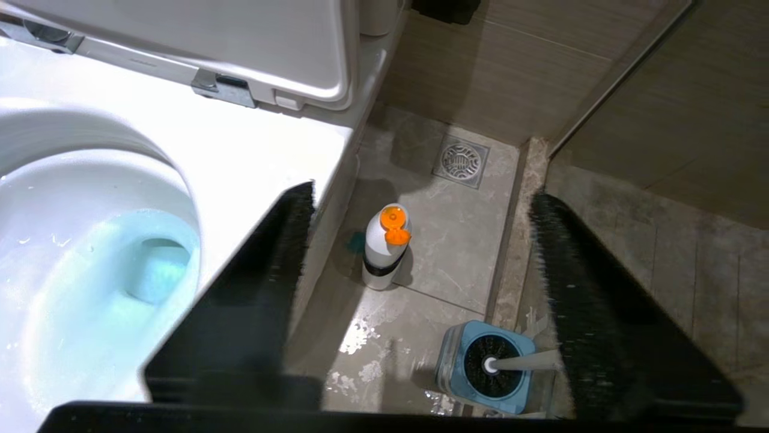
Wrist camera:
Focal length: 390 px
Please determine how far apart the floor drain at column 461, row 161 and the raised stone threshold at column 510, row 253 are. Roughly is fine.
About 23 cm.
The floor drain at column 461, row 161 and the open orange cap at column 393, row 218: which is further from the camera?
The floor drain.
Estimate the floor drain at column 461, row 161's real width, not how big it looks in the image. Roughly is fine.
About 10 cm.
